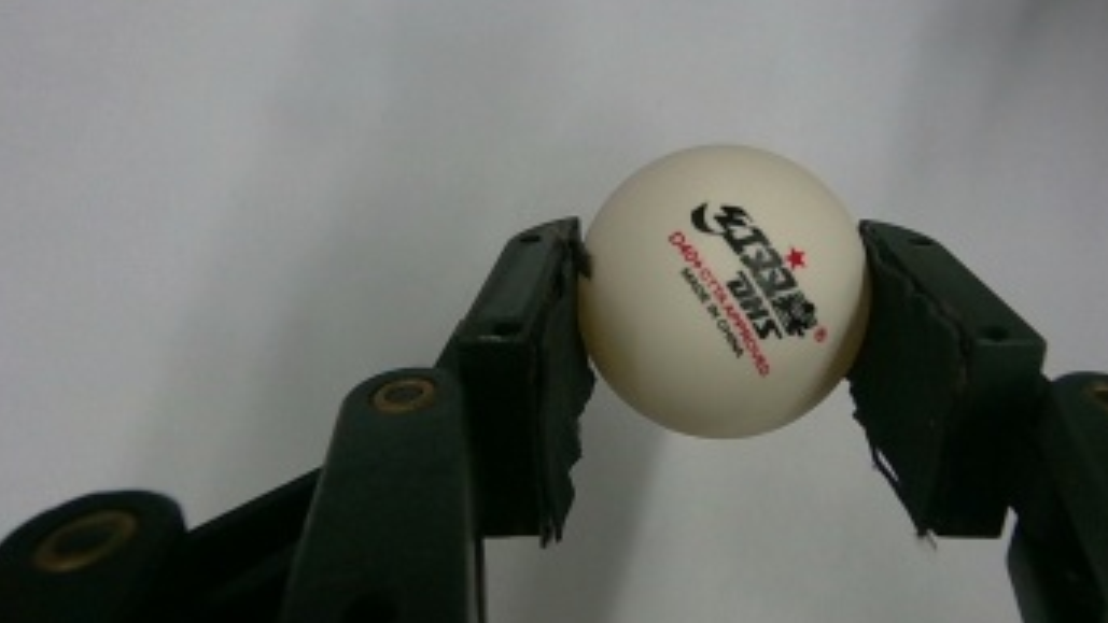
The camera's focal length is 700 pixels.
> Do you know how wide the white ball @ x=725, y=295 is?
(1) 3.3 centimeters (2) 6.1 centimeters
(1) 3.3 centimeters
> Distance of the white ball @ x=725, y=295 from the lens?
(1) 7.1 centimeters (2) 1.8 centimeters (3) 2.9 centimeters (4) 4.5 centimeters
(1) 7.1 centimeters
